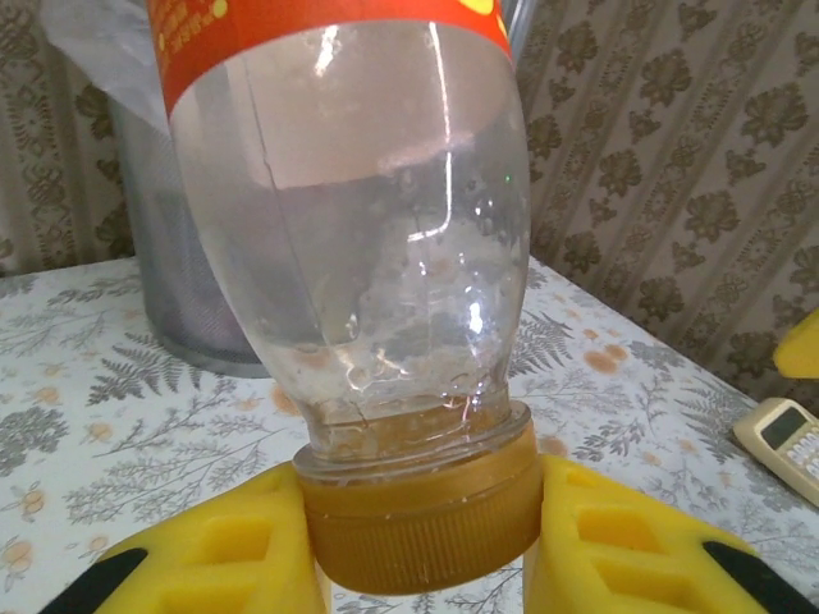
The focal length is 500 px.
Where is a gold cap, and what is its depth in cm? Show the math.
Pixel: (437, 530)
Edges: (419, 477), (446, 586)
Apparent size = √((446 - 419)² + (586 - 477)²) = 112 px
Physical size ≈ 1.6 cm
Distance = focal length × physical size / apparent size = 500 × 1.6 / 112 = 7.1 cm
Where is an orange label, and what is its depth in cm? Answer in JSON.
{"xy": [197, 32], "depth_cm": 6.8}
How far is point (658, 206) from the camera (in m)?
0.707
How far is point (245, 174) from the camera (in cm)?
6.8
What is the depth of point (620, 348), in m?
0.639
